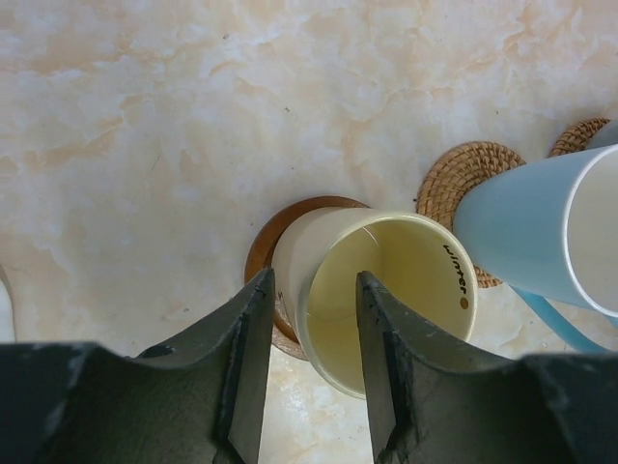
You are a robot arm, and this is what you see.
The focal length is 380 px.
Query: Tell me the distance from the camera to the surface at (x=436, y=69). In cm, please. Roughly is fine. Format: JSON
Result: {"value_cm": 27}
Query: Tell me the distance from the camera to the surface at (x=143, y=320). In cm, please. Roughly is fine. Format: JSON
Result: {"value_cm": 23}
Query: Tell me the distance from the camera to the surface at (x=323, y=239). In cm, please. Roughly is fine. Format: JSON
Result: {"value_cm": 16}
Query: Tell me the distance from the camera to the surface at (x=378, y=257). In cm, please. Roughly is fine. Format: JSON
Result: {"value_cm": 25}
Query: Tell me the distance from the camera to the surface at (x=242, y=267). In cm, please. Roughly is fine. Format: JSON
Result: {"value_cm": 24}
